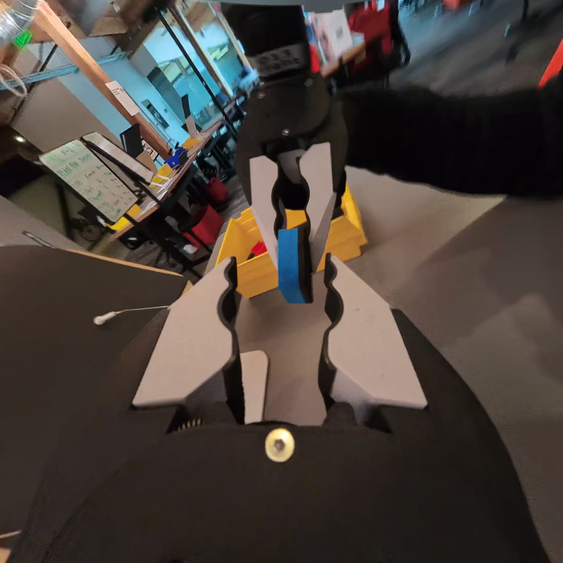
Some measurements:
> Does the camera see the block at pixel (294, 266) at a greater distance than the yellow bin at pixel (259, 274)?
nope
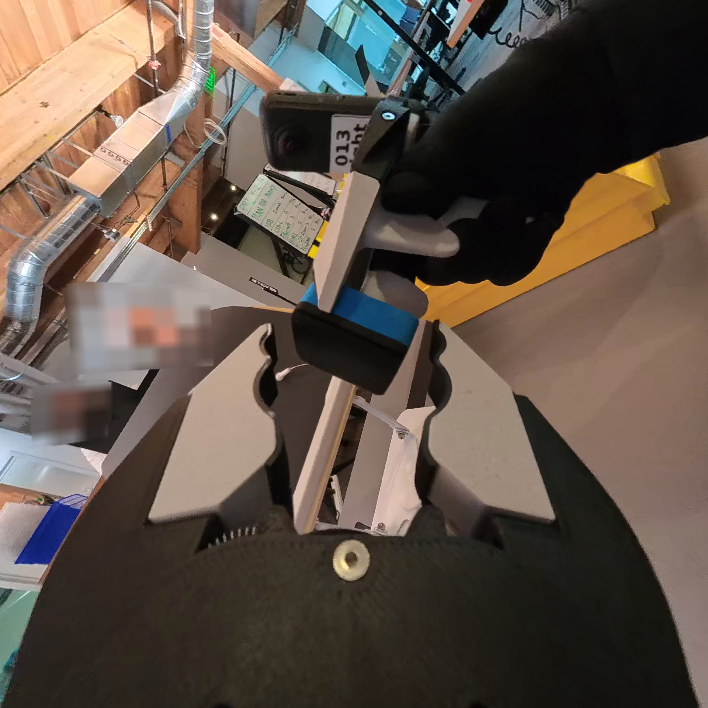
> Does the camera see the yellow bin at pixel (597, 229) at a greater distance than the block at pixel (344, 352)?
yep
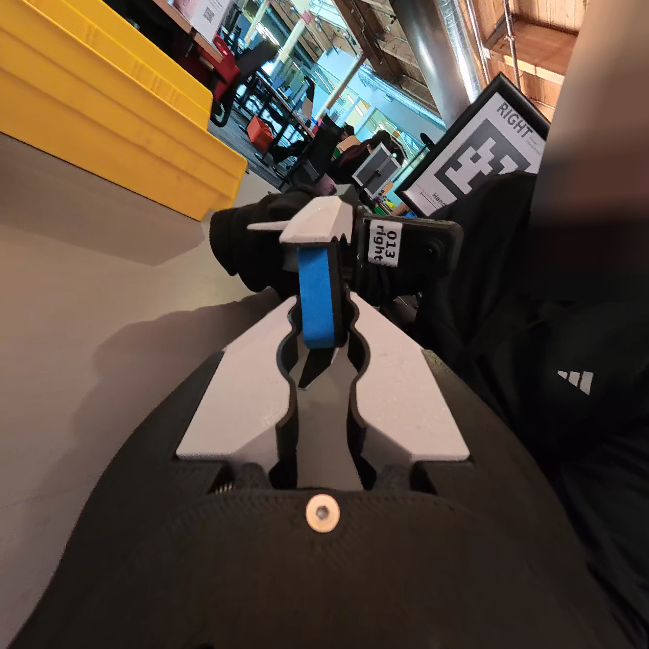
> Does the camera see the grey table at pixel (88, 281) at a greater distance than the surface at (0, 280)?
yep
